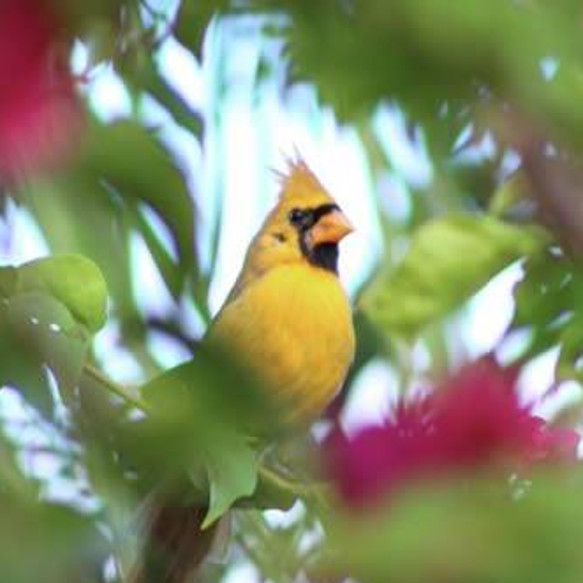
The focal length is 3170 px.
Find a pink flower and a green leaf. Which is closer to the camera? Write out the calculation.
Pink flower: at (446, 437), depth ≈ 98.5 cm
Green leaf: at (444, 270), depth ≈ 116.9 cm
Comparison: 98.5 < 116.9
Answer: pink flower
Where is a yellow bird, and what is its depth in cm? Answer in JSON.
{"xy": [273, 349], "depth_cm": 150.8}
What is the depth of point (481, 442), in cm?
98.8
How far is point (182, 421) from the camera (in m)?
0.809
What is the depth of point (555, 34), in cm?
98.9
